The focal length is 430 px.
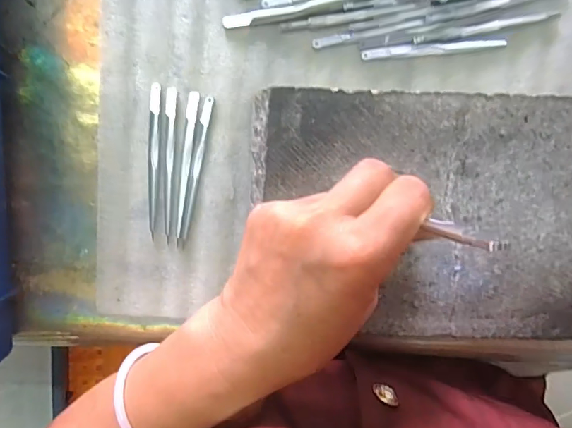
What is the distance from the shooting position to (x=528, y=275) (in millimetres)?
286

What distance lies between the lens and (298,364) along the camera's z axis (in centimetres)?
18.9

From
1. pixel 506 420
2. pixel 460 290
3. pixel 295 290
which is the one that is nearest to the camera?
pixel 295 290

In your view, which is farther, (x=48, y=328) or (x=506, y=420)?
(x=48, y=328)

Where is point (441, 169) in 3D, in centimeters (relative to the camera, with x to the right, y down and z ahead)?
(9.3, -2.6, 27.3)

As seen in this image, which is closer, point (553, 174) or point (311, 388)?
point (311, 388)

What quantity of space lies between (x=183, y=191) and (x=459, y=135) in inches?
7.22

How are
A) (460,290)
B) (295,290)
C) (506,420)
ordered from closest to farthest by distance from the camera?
(295,290), (506,420), (460,290)

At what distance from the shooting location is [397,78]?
0.323 metres

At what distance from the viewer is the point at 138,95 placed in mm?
300

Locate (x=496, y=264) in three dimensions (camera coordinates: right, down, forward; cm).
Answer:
(13.0, 3.2, 28.3)

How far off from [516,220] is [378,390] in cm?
13.9

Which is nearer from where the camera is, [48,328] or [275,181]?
[275,181]

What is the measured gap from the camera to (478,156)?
0.276 m

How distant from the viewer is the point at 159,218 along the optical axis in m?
0.306

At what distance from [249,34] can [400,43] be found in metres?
0.106

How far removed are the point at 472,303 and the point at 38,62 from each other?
0.333 meters

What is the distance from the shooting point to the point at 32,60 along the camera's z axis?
289mm

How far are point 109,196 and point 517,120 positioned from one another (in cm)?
27.0

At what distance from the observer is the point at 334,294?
0.569ft

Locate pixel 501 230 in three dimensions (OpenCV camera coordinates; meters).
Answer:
(0.131, 0.011, 0.280)

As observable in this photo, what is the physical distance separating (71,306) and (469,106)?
29.9 cm

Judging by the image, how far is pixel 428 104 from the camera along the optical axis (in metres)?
0.269
